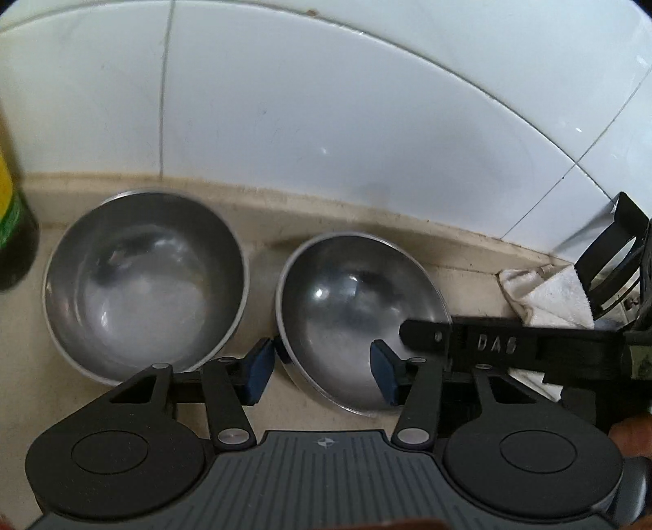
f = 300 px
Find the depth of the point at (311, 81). The point at (311, 81) sits about 14 cm away.
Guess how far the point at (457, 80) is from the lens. It's 14 cm away.
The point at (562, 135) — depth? That's 17 cm.
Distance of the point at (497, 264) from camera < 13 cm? No.
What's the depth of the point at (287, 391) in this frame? Roughly 18 cm from the viewpoint.
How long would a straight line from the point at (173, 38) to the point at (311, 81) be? It's about 8 cm.
